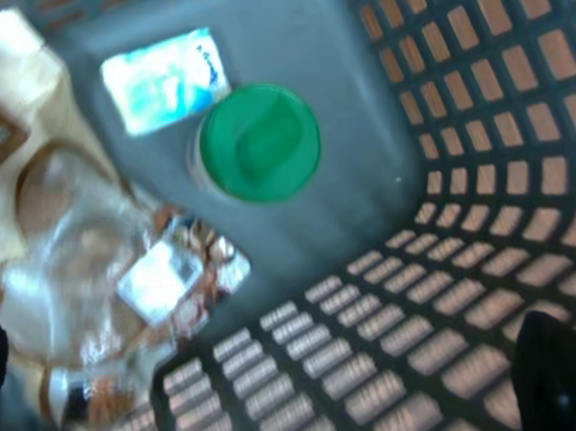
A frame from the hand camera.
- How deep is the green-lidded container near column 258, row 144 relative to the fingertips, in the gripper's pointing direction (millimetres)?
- Around 159 millimeters
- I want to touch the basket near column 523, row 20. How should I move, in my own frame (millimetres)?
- 146 millimeters right, 42 millimeters up, 181 millimeters forward
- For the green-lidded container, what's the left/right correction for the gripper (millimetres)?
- 7 millimeters right
